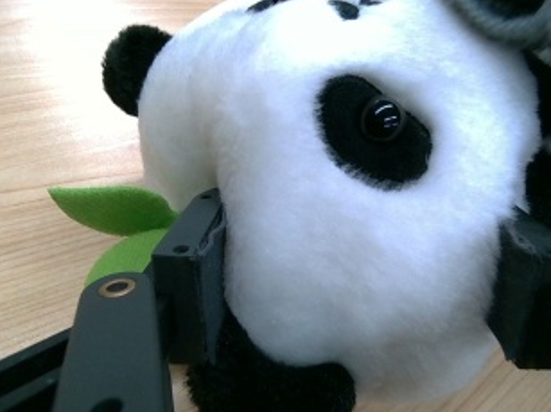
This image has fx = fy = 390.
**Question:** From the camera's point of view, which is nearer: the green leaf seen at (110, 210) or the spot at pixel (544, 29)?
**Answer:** spot at pixel (544, 29)

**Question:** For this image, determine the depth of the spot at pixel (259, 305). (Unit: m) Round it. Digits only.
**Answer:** 0.08

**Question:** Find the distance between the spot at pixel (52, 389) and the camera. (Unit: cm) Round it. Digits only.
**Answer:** 6

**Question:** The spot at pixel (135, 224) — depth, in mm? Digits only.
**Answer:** 123

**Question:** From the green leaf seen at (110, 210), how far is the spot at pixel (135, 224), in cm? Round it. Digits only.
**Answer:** 1

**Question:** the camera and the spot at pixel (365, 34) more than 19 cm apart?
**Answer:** No

